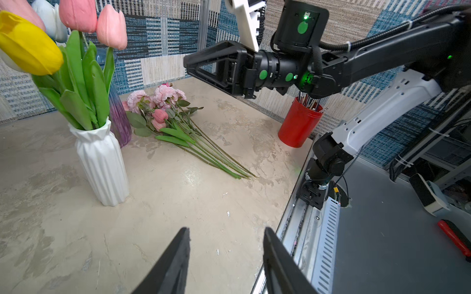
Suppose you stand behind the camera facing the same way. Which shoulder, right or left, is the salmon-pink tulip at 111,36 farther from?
Right.
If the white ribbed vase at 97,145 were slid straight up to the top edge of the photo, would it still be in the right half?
No.
